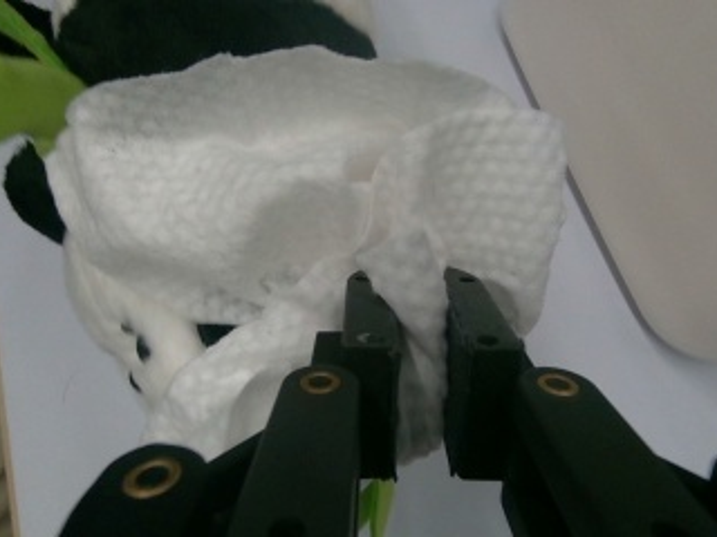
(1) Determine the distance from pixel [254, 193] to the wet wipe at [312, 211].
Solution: 1.3 cm
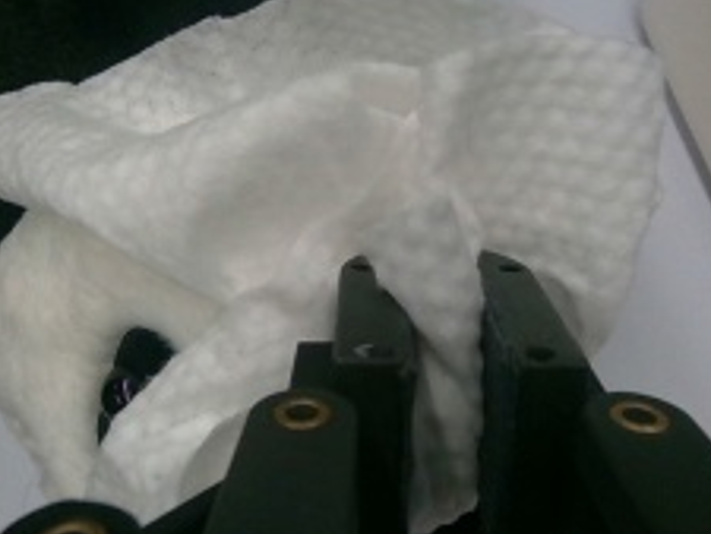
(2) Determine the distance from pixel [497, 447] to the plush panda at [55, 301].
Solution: 7.6 cm
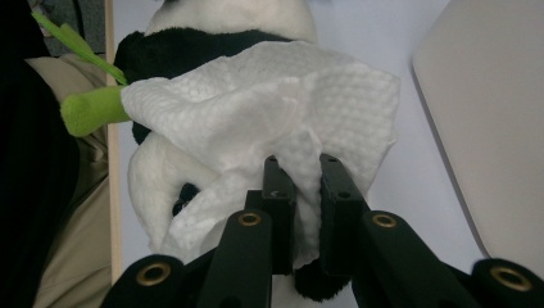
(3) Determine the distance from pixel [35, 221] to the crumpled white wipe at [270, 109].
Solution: 30.8 cm
